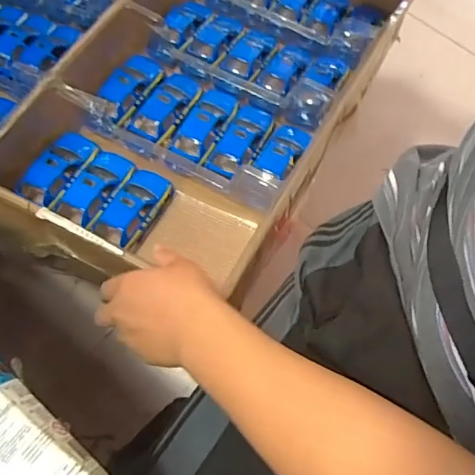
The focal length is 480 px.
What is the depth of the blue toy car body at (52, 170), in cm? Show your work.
Edges: (85, 137), (26, 198)
Actual size ≈ 10.8 cm
Size in the image = √((85 − 26)² + (198 − 137)²) = 85 px
Depth = focal length × actual size ÷ size in the image = 480 × 10.8 ÷ 85 = 61.0 cm
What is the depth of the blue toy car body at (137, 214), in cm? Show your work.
Edges: (159, 175), (108, 242)
Actual size ≈ 10.1 cm
Size in the image = √((159 − 108)² + (242 − 175)²) = 84 px
Depth = focal length × actual size ÷ size in the image = 480 × 10.1 ÷ 84 = 57.7 cm
